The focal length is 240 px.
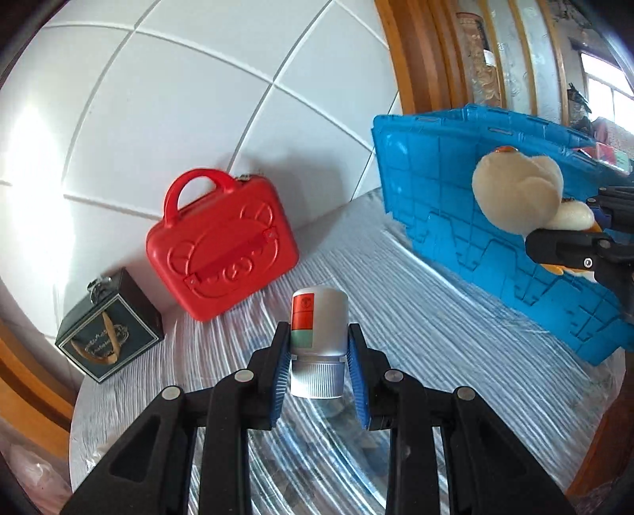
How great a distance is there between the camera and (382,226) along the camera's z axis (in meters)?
0.630

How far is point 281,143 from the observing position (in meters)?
0.581

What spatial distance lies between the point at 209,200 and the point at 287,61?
0.440 metres

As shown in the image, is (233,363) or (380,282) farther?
(380,282)

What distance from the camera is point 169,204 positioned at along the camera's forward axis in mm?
377

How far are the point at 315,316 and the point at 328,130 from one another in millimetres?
685

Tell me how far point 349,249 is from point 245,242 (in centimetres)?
25.4

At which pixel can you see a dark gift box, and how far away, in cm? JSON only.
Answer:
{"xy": [111, 337], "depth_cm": 38.2}

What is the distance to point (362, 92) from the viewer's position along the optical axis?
2.064 ft

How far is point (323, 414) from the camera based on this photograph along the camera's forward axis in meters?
0.306

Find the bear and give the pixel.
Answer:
(519,190)

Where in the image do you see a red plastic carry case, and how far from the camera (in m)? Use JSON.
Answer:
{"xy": [222, 246], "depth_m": 0.432}

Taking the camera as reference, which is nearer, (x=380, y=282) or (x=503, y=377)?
(x=503, y=377)

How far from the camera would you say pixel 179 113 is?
403 mm

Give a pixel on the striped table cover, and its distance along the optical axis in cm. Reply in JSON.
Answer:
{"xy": [396, 309], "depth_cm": 42.1}

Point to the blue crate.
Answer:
(476, 206)

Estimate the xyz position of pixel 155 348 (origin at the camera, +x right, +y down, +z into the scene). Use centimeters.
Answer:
(-38.8, 19.6, 47.5)

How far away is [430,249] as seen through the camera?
1.510 ft

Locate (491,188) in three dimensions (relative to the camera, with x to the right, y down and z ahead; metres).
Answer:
(0.076, -0.034, 0.081)

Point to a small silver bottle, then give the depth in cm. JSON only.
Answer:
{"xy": [319, 329], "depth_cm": 10.3}

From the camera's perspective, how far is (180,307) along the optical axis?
57.4 cm

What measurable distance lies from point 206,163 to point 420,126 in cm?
46.6

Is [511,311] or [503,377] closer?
[503,377]
